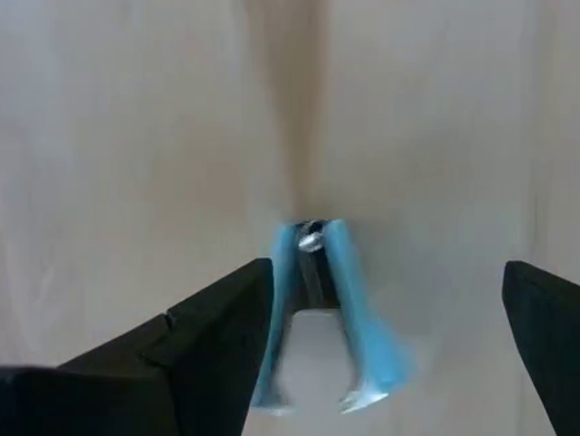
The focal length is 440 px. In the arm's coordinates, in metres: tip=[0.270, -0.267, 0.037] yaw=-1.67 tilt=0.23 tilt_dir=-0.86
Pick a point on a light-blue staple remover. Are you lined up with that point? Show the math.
Light-blue staple remover: at (358, 318)
Going straight down, the gripper lands at: (367, 255)
Gap right in the image ≈ -0.006 m
Gap up in the image ≈ -0.014 m
Image right, in the arm's axes = (cos(yaw), sin(yaw)) = (cos(-1.67), sin(-1.67)) = (-0.099, -0.995)
Image up, in the arm's axes = (-sin(yaw), cos(yaw)) = (0.995, -0.099)
Move = gap right × image right + gap up × image up = -0.006 × (-0.099, -0.995) + (-0.014) × (0.995, -0.099) = (-0.013, 0.007) m
Goal = tip + move = (0.270, -0.267) + (-0.013, 0.007) = (0.257, -0.260) m
Distance to move = √((-0.013)² + 0.007²) = 0.015 m
Lined up (within 0.02 m)? 0.015 < 0.02, so yes
